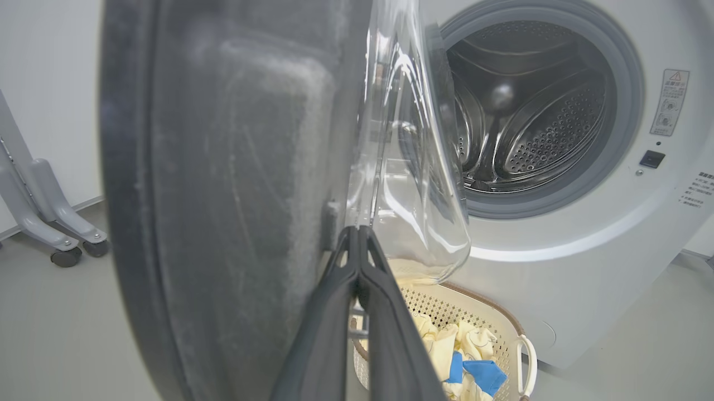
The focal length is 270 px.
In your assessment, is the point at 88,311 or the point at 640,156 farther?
the point at 88,311

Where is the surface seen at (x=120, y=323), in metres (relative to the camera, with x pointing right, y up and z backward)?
(-0.488, -0.272, -0.549)

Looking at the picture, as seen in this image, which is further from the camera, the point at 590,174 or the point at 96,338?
the point at 96,338

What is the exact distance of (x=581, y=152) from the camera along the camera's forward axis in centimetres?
38.0

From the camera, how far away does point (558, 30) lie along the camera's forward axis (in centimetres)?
33.6

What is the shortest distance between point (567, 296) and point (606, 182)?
0.683 ft

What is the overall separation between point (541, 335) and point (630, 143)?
1.248 feet

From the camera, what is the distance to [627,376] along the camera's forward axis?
556 millimetres

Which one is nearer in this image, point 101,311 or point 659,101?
point 659,101

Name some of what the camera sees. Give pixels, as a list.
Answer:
- grey wheeled stand (39,226)

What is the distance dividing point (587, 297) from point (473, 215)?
22.6 centimetres

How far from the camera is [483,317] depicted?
21.01 inches

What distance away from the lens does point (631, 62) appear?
0.314 m

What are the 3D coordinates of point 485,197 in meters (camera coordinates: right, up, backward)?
(0.226, -0.009, -0.481)

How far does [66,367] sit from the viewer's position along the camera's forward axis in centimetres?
46.7

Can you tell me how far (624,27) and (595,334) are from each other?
489 mm

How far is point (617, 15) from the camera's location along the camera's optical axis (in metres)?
0.302

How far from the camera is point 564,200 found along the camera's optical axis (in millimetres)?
415
